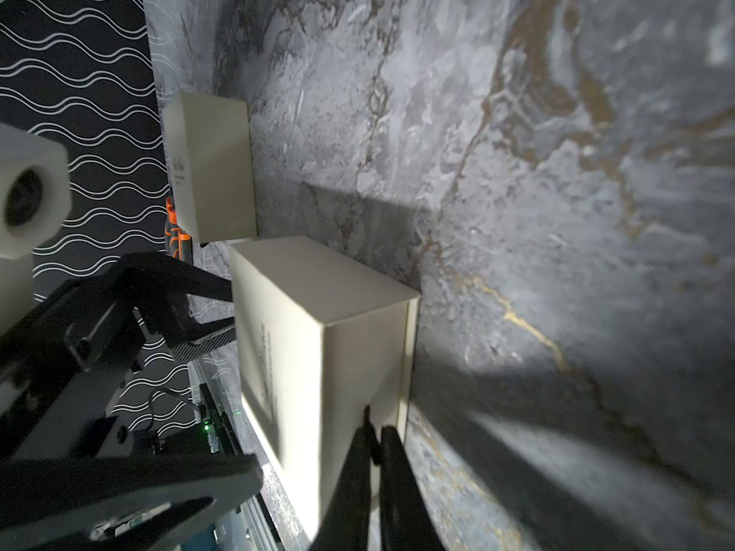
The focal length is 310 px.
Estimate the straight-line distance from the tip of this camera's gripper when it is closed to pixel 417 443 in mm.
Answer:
20

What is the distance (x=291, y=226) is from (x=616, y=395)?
148 millimetres

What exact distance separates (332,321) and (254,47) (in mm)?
165

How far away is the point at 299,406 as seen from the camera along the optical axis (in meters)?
0.094

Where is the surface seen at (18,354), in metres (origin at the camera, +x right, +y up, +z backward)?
(-0.131, -0.028, -0.121)

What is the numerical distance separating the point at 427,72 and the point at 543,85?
32mm

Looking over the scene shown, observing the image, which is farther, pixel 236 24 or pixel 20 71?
pixel 20 71

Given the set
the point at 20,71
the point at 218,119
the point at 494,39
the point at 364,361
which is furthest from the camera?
the point at 20,71

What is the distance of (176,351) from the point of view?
0.657ft

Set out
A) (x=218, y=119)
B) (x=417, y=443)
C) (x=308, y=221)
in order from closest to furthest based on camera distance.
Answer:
(x=417, y=443), (x=308, y=221), (x=218, y=119)

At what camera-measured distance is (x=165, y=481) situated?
101mm

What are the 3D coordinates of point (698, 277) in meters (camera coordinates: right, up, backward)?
(0.052, 0.000, -0.047)

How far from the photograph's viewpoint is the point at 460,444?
93 mm

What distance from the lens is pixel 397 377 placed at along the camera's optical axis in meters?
0.102

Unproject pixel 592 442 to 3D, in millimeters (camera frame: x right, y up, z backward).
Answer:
(47, -32, -63)

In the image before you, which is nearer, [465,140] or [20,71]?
[465,140]

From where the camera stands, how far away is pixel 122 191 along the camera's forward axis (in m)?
0.573

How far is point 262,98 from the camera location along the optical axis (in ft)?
0.556

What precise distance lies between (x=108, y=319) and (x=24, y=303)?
3.3 centimetres

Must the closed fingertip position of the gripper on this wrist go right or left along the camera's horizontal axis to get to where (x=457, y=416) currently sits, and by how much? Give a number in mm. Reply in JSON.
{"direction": "right", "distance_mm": 23}

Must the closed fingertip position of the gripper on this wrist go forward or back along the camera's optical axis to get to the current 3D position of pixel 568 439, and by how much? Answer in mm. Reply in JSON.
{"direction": "back", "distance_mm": 29}

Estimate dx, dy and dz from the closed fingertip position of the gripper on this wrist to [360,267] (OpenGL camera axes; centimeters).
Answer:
(-0.6, 5.2, -1.8)

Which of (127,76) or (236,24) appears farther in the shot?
(127,76)

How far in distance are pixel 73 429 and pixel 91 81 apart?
619 millimetres

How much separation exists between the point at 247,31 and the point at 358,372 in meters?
0.186

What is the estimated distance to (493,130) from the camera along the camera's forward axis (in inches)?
2.72

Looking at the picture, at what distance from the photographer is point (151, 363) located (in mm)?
672
